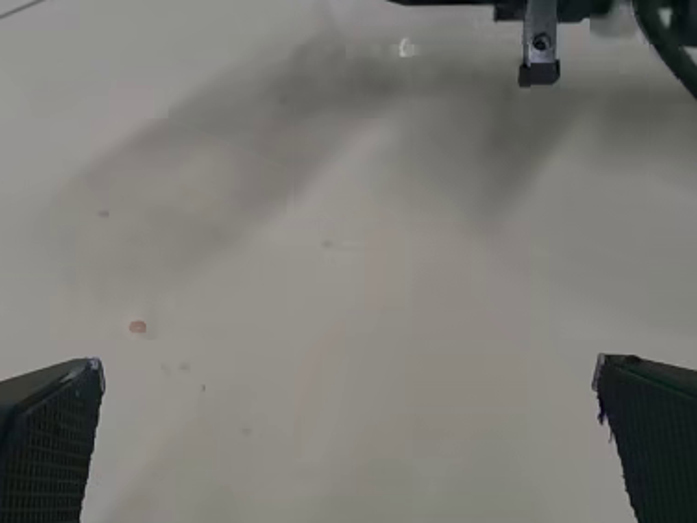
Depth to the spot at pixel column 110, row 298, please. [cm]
It's roughly 20.7cm from the lens.
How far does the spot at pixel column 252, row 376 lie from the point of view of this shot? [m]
I'd say 0.191m.
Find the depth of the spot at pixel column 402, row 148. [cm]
Roughly 27.6cm from the viewpoint.
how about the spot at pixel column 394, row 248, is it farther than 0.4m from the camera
nope
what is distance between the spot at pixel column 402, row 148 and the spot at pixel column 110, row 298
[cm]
Estimated: 12.4cm.
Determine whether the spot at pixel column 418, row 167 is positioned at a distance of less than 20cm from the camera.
nope
